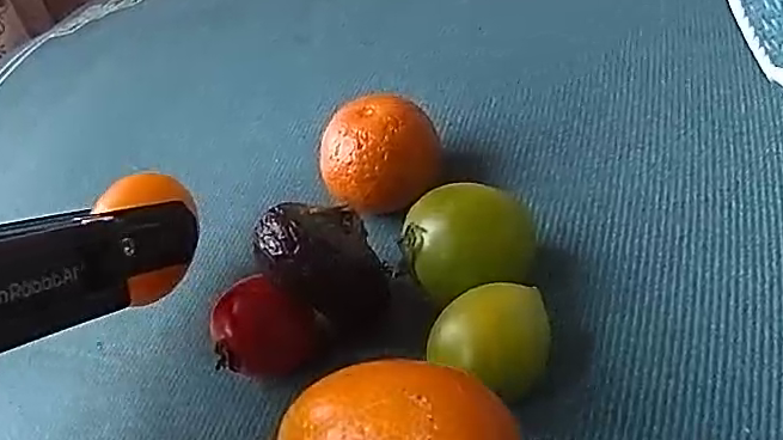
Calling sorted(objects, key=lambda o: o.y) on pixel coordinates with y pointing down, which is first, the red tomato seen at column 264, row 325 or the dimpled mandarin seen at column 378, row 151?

The dimpled mandarin.

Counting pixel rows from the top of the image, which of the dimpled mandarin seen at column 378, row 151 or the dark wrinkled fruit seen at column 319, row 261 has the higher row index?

The dark wrinkled fruit.

